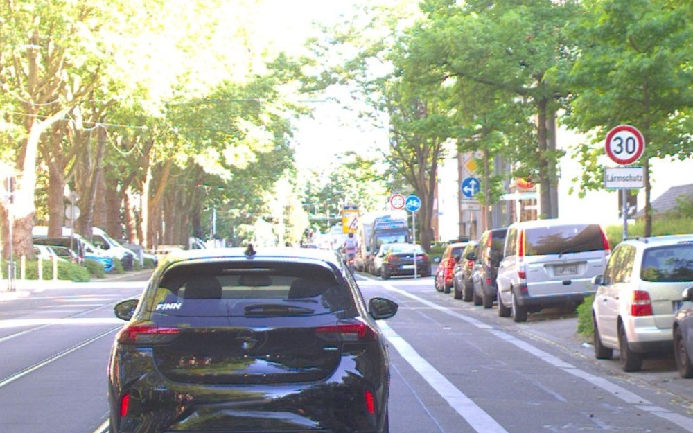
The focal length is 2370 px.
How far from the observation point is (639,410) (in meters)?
22.0

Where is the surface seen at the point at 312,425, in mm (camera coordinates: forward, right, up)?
(13449, -192, -1178)

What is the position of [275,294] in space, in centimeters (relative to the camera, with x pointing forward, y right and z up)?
(1387, -41, -45)

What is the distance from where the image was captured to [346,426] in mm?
13563

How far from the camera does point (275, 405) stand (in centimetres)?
1344

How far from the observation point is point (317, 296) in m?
13.8

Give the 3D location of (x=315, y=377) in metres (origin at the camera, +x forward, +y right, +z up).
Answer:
(13.54, -0.18, -0.91)

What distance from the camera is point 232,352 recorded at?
13.5m

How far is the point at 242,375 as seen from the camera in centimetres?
1363

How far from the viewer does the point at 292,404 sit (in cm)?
1330

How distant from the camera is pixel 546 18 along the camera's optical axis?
49.7 metres

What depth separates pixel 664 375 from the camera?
2788 centimetres

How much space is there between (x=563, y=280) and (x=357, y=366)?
30.4 meters

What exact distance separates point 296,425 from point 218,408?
17.9 inches

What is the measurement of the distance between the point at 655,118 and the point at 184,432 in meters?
24.5

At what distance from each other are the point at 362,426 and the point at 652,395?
11462mm
